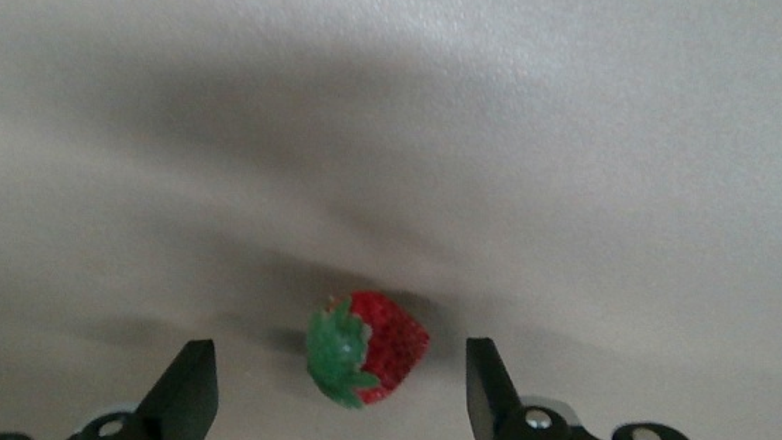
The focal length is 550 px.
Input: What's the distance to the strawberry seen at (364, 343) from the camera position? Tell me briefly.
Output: The strawberry seen at (364, 343) has a depth from the camera of 0.149 m.
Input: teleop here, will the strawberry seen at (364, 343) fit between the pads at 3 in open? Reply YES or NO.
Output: YES
